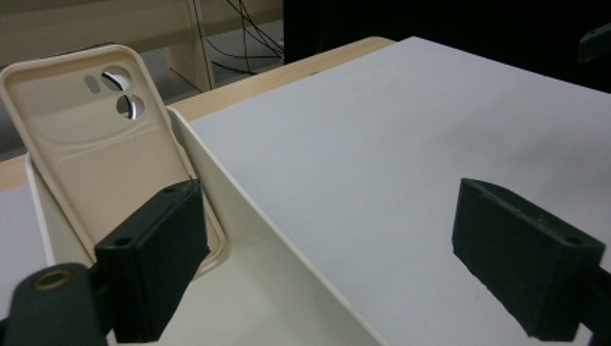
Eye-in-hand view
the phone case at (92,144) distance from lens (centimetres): 20.9
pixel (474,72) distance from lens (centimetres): 51.7
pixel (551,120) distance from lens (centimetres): 40.9
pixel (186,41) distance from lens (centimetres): 157.6
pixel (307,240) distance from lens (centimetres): 27.1
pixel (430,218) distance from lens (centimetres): 29.0
